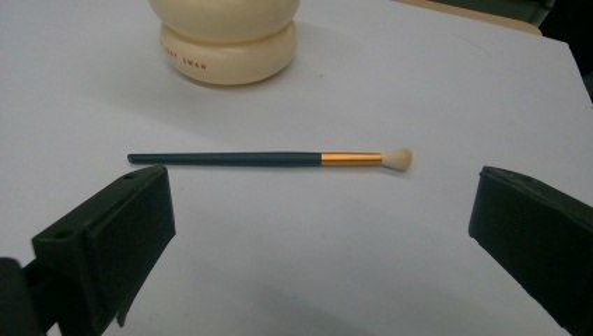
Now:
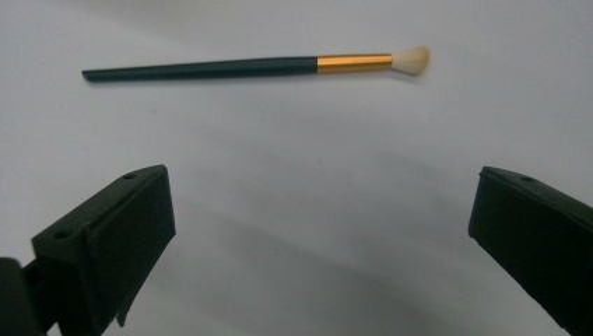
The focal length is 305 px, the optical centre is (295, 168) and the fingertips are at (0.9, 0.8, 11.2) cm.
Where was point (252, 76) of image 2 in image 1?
[267, 165]
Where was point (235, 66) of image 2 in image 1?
[254, 157]
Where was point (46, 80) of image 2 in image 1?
[98, 160]
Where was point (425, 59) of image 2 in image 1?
[409, 158]
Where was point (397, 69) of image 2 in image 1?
[387, 165]
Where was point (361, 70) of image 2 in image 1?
[357, 165]
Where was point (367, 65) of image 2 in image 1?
[361, 161]
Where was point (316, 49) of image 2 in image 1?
[321, 148]
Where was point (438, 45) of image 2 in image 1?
[419, 149]
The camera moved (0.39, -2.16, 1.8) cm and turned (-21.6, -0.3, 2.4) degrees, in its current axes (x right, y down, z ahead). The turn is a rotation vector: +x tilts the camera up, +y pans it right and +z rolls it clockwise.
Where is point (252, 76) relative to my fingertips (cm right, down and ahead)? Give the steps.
Match in image 1: (267, 165)
Lens distortion: small
With the camera's turn undone = (267, 165) rotated by (21.6, 0.3, -2.4) degrees = (264, 45)
Shift in y = 45 - 76 = -31 px
Pixels from centre = 45 - 168 = -123 px
Depth = (focal length · move down - pixels from centre · move ahead) / shift = (305 · (-2.16) - (-123) · 1.8) / (-31) = (-658.8 - (-221.4)) / (-31) = -437.4 / (-31) = 14.1 cm
Right of the camera = (x - centre x) · depth / focal length = (252 - 295) · 14.1 / 305 = -2.0 cm
Down from the camera = (y - centre y) · depth / focal length = (76 - 168) · 14.1 / 305 = -4.3 cm
From the fingertips = (right, down, depth) - fingertips = (-2.0, -4.3, 14.1) - (0.9, 0.8, 11.2) = (-2.9, -5.1, 2.9) cm
Between the fingers? no
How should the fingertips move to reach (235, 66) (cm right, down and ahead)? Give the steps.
Match in image 1: (254, 157)
Lens distortion: small
With the camera's turn undone = (254, 157) rotated by (21.6, 0.3, -2.4) degrees = (249, 36)
Shift in y = 36 - 66 = -30 px
Pixels from centre = 36 - 168 = -132 px
Depth = (focal length · move down - pixels from centre · move ahead) / shift = (305 · (-2.16) - (-132) · 1.8) / (-30) = (-658.8 - (-237.6)) / (-30) = -421.2 / (-30) = 14.0 cm
Right of the camera = (x - centre x) · depth / focal length = (235 - 295) · 14.0 / 305 = -2.8 cm
Down from the camera = (y - centre y) · depth / focal length = (66 - 168) · 14.0 / 305 = -4.7 cm
From the fingertips = (right, down, depth) - fingertips = (-2.8, -4.7, 14.0) - (0.9, 0.8, 11.2) = (-3.7, -5.5, 2.8) cm
Between the fingers? no
